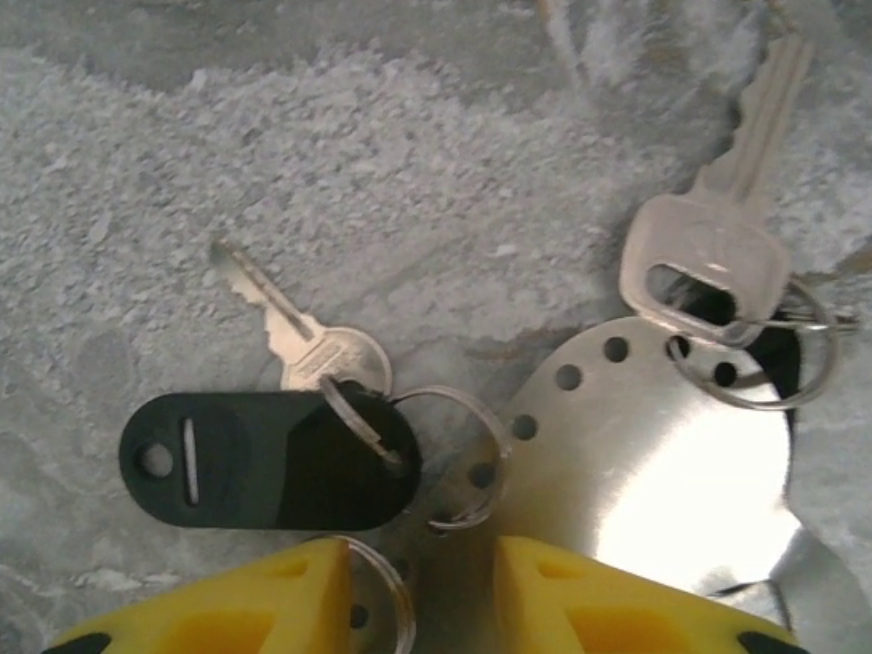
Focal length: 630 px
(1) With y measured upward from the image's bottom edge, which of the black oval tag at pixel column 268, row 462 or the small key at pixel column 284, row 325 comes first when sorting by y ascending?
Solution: the black oval tag
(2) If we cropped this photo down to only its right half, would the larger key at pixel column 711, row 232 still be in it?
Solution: yes
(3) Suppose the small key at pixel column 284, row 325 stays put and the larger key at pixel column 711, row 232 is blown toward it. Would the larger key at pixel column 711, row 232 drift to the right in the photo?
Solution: no
